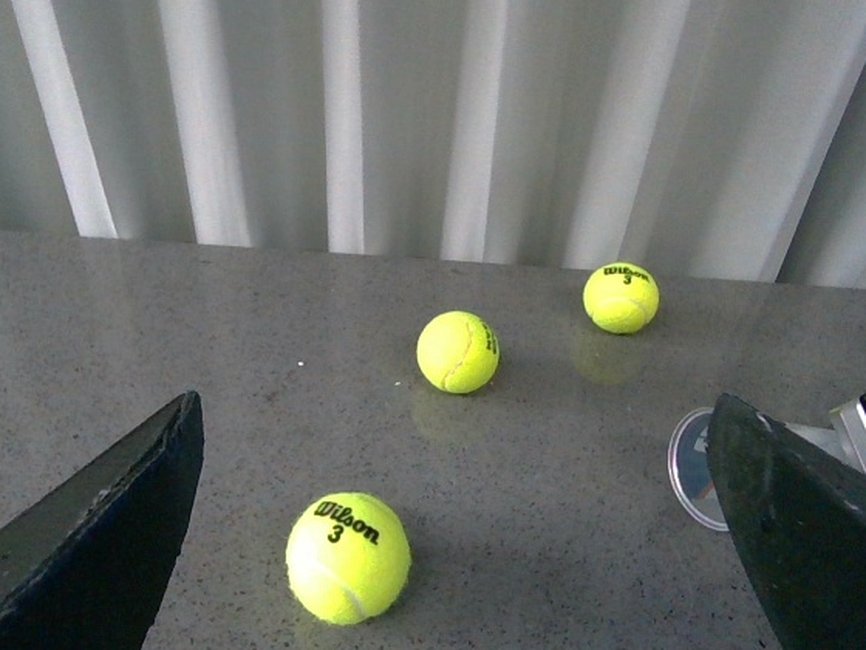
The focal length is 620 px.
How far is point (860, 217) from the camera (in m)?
0.662
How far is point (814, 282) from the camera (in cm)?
71.5
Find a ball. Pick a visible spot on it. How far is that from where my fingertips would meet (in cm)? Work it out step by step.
Where the fingertips would meet: pixel (447, 419), depth ≈ 10.2 cm
Ball: pixel (348, 554), depth ≈ 31.5 cm
Ahead = object depth - fingertip depth = 31.5 - 10.2 = 21.3 cm
Right of the fingertips ≈ -3.2 cm
Down from the fingertips ≈ 11.4 cm
Distance = sqrt(ahead^2 + right^2 + down^2) = sqrt(21.3^2 + (-3.2)^2 + 11.4^2) = 24.4 cm
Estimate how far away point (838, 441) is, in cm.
33.9
